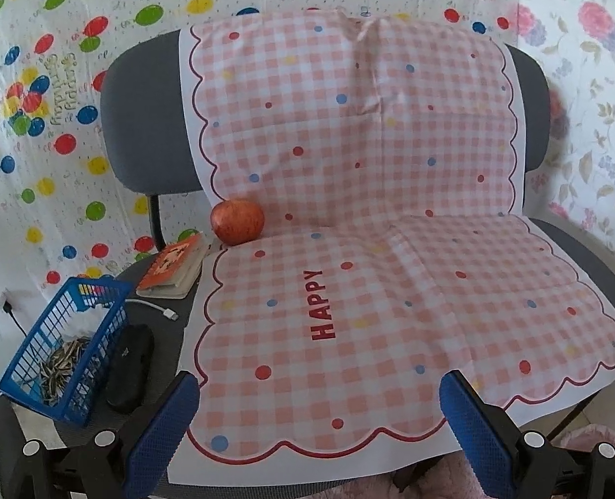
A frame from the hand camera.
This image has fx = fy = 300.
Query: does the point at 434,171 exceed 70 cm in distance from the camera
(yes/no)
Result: no
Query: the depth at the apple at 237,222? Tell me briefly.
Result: I'd estimate 43.0 cm.
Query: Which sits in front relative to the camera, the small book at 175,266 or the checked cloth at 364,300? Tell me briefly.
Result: Looks like the checked cloth.
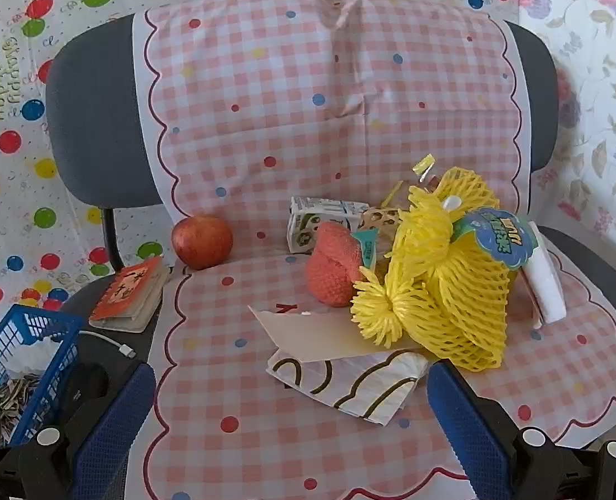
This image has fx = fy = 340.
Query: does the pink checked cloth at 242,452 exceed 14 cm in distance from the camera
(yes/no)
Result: yes
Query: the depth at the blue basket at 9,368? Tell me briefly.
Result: I'd estimate 23.0 cm.
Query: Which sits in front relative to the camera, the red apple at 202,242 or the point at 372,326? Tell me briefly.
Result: Looks like the point at 372,326.
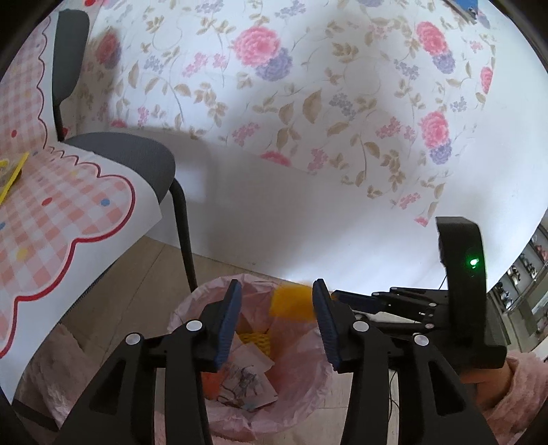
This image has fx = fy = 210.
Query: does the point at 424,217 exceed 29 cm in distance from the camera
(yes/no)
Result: yes
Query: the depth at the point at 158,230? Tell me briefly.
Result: I'd estimate 68.9 cm.
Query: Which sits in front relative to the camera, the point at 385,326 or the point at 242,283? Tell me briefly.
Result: Looks like the point at 385,326.
